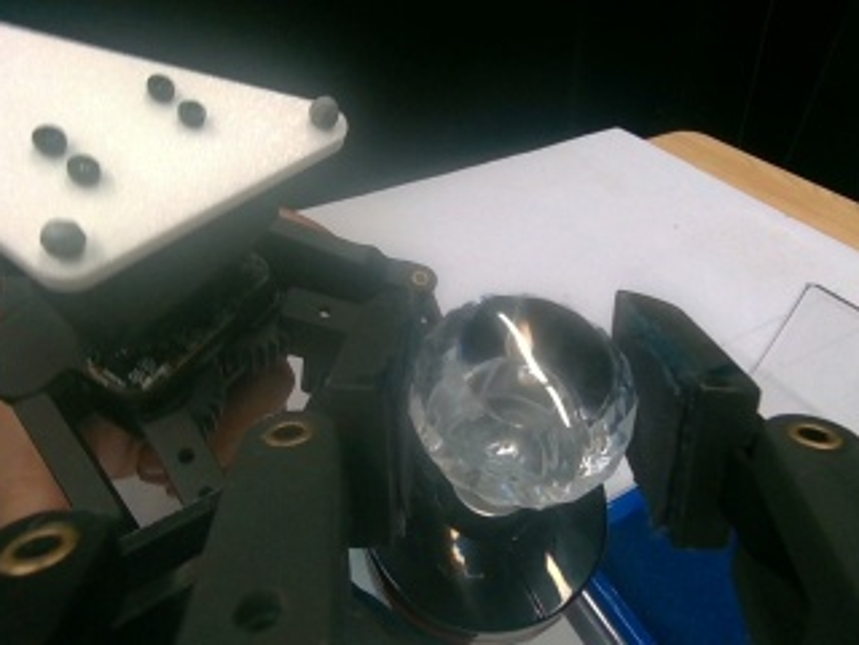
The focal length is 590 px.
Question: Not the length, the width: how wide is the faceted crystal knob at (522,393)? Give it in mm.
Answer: Probably around 33 millimeters.

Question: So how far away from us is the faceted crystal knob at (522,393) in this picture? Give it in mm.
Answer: 87 millimeters from the camera.

